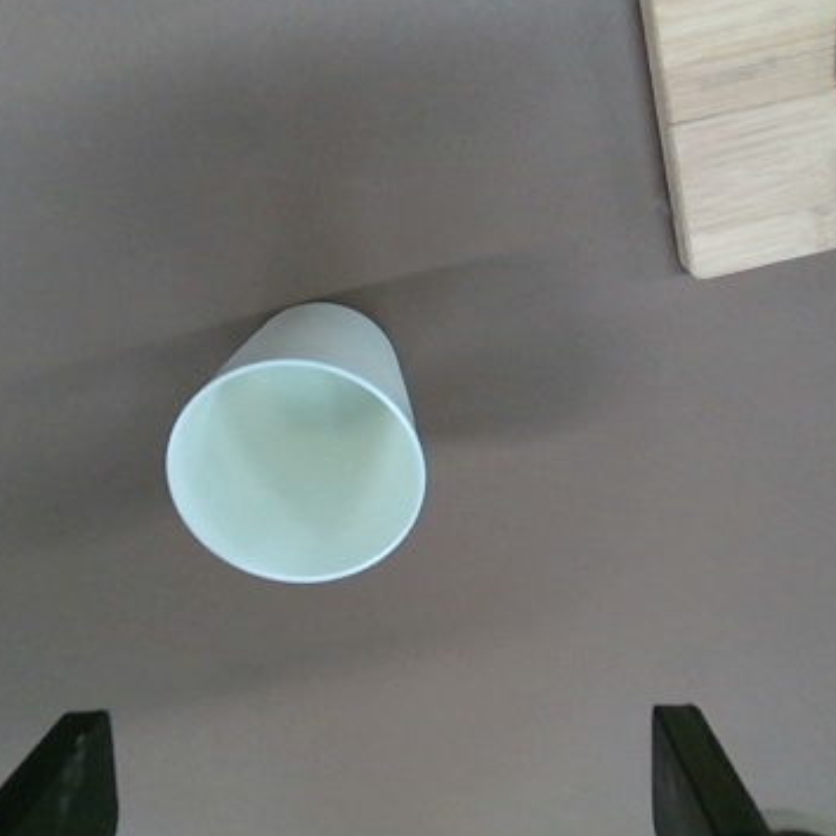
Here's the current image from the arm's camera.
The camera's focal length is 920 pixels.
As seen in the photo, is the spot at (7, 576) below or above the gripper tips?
Above
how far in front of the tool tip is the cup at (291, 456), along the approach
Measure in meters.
About 0.171 m
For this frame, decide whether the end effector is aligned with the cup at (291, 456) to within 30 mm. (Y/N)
N
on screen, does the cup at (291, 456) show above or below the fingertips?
Above
